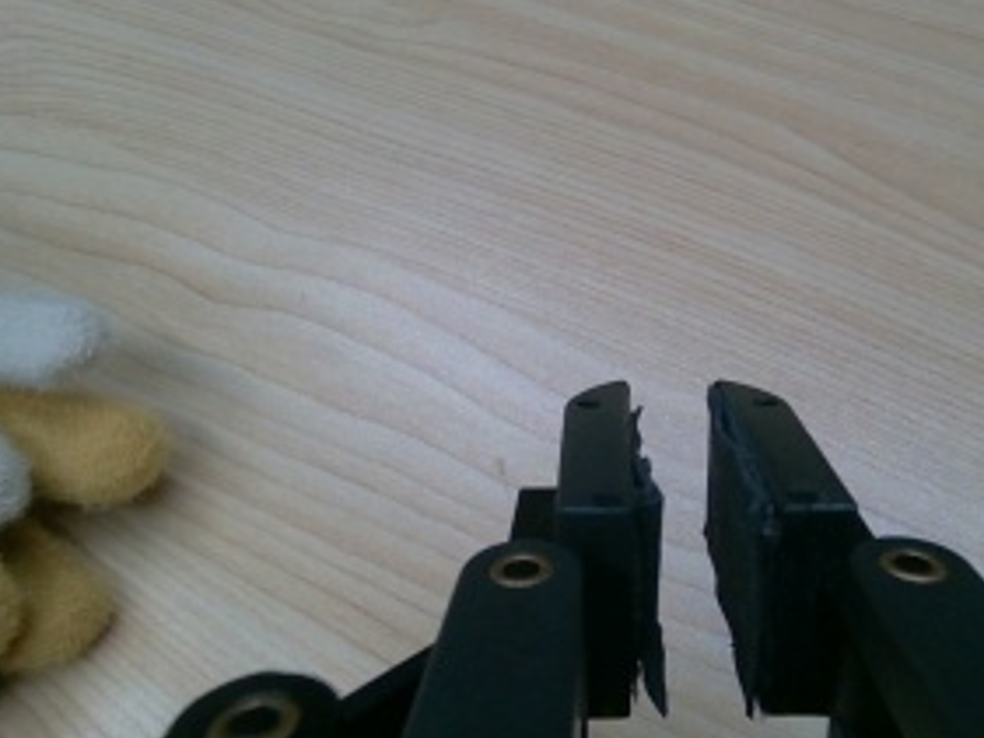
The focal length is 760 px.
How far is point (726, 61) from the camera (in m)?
0.243
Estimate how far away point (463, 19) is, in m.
0.260
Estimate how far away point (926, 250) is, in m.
0.200
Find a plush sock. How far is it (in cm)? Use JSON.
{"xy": [68, 596], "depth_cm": 14.8}
